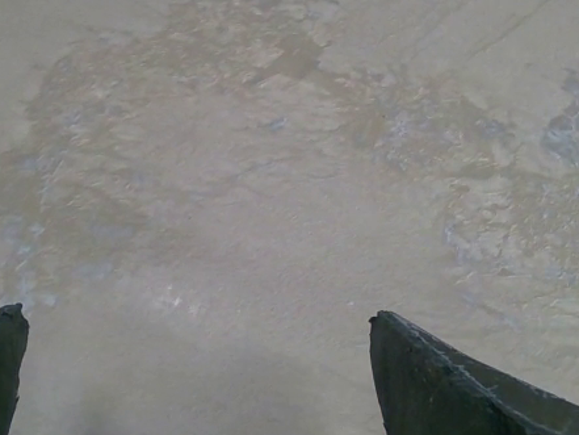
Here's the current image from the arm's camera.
Operator: From this vantage point, how far off is the point at (x=401, y=410)?
Robot: ~0.125 m
Operator: hey which is further back, the point at (x=151, y=292) or the point at (x=242, y=150)
Robot: the point at (x=242, y=150)
Operator: depth of the point at (x=158, y=310)
Robot: ~0.205 m
Operator: Distance from camera to the point at (x=528, y=82): does it exceed 0.2 m?
Robot: yep
Operator: Determine whether the point at (x=368, y=415) is located at a distance greater than 0.26 m from the camera.
Robot: nope
Operator: What depth would a depth sensor at the camera report for the point at (x=62, y=28)?
Robot: ~0.271 m
